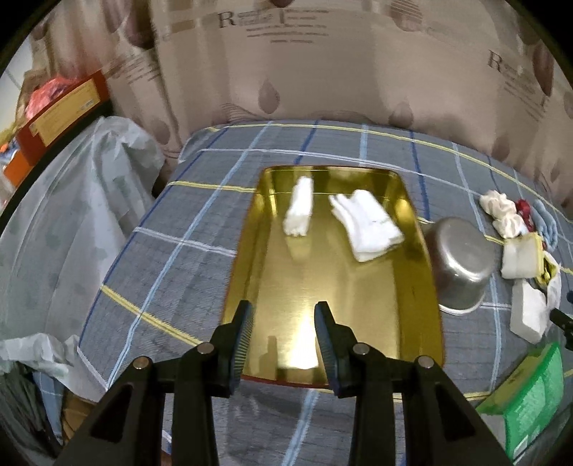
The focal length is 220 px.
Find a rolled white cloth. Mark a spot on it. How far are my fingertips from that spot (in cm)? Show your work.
Where the fingertips would meet: at (282, 304), depth ≈ 13.1 cm
Rolled white cloth: at (299, 208), depth ≈ 22.7 cm
Ahead = object depth − fingertip depth = 22.7 − 13.1 = 9.6 cm
Right of the fingertips ≈ 1.8 cm
Down from the fingertips ≈ -7.5 cm
Straight-line distance = √(ahead² + right² + down²) = √(9.6² + 1.8² + (-7.5)²) = 12.3 cm
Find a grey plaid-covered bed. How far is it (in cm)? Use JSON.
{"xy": [179, 222], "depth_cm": 29.5}
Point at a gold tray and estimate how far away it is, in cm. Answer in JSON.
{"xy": [422, 252], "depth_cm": 17.7}
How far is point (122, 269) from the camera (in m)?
0.26
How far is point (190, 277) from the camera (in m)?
0.24
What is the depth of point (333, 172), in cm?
25.9
